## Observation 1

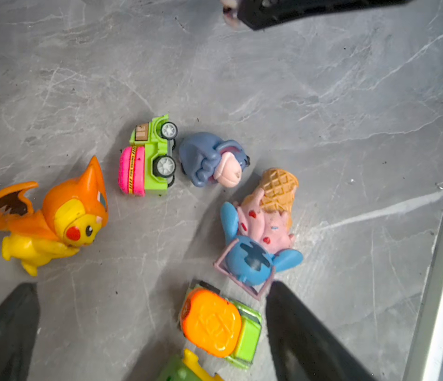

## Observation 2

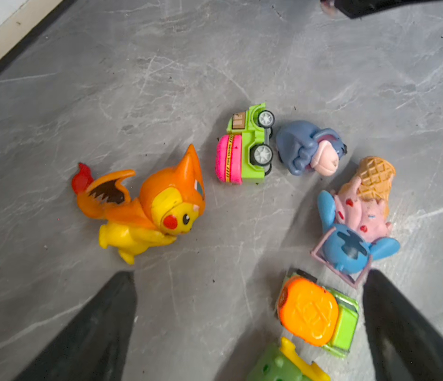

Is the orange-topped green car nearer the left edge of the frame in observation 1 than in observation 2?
Yes
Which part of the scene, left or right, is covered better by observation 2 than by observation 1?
Left
